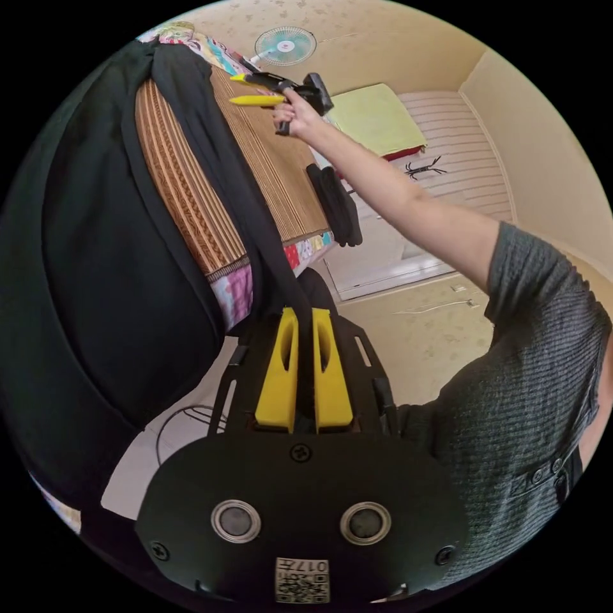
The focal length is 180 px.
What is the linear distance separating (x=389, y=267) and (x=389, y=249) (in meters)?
0.21

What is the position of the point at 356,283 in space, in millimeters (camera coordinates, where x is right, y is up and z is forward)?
(606, 363, 2229)

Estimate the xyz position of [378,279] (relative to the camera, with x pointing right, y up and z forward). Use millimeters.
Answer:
(867, 408, 2112)

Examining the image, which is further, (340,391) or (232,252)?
(232,252)

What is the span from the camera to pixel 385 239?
1850mm

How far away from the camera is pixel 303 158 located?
0.58 metres

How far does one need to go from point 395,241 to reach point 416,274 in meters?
0.49

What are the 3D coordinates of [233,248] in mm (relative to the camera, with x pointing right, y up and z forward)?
(-102, 85, 221)

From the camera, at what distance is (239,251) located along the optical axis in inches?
9.00

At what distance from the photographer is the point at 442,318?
0.86 metres

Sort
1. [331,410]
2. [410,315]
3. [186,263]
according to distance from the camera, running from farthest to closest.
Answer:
[410,315] → [186,263] → [331,410]

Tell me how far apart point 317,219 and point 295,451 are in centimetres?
59.6

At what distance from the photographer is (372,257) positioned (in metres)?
2.00

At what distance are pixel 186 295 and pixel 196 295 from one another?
0.01 metres

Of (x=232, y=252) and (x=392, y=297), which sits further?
(x=392, y=297)

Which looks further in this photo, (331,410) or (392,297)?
(392,297)

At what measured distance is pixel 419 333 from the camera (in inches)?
34.67

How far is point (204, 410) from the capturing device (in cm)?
54.7

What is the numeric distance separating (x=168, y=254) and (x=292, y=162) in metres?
0.58

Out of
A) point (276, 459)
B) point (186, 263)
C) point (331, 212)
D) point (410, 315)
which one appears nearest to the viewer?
point (276, 459)

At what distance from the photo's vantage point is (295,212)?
0.40 m

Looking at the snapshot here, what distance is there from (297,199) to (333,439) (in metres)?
0.52

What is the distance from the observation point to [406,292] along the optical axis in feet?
4.13
